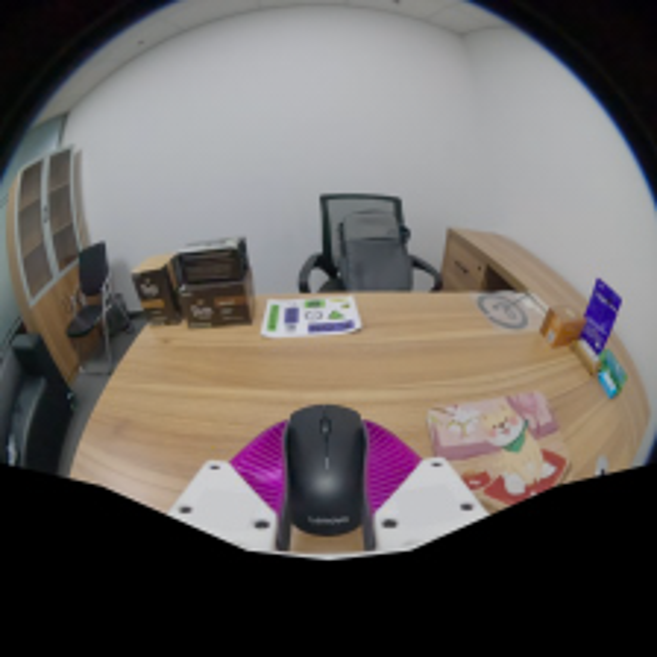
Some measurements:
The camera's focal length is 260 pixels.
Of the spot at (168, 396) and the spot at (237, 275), the spot at (168, 396) is lower.
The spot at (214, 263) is 14.0 centimetres above the table.
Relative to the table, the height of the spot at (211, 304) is 5.8 centimetres.
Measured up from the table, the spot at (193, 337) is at 0.0 centimetres.
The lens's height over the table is 30.7 centimetres.
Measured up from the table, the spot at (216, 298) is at 6.8 centimetres.
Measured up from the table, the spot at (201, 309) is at 4.9 centimetres.
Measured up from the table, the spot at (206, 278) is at 11.0 centimetres.
